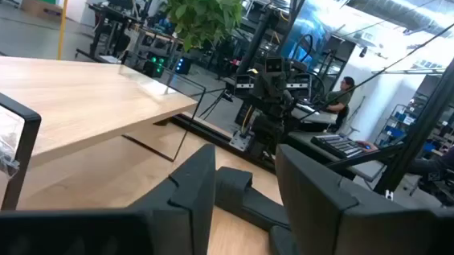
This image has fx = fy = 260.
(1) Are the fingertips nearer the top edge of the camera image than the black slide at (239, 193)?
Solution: Yes.
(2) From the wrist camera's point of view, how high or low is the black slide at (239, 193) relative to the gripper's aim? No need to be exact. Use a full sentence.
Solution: In the end effector frame, the vertical misalignment between the approach axis and the black slide at (239, 193) is 25cm down.
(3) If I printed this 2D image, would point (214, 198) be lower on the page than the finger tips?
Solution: Yes.
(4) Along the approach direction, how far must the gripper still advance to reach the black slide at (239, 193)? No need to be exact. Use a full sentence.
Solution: The gripper's remaining advance to be level with the black slide at (239, 193) is 30cm.
